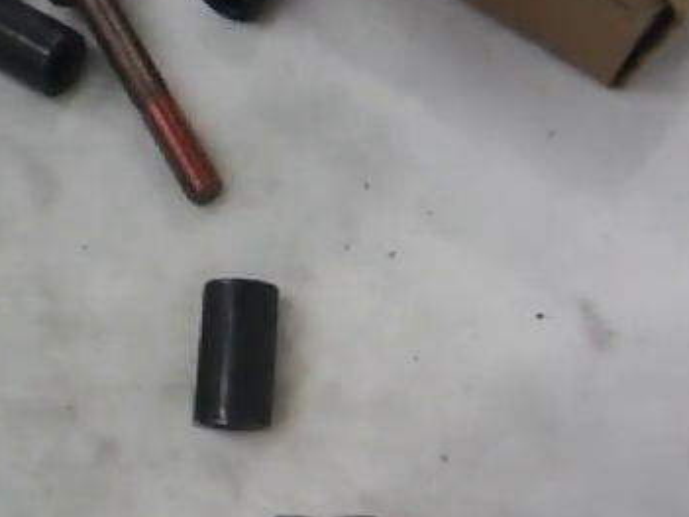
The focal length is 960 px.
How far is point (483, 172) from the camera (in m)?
0.22
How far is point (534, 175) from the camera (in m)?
0.22
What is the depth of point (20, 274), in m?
0.22
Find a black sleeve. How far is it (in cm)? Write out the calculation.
Location: (232, 350)
Edges: (231, 431), (244, 280)
Apparent span = √((244 − 231)² + (431 − 280)²) = 152 px
True span ≈ 3.2 cm
Depth = focal length × true span ÷ apparent span = 960 × 3.2 ÷ 152 = 20.2 cm
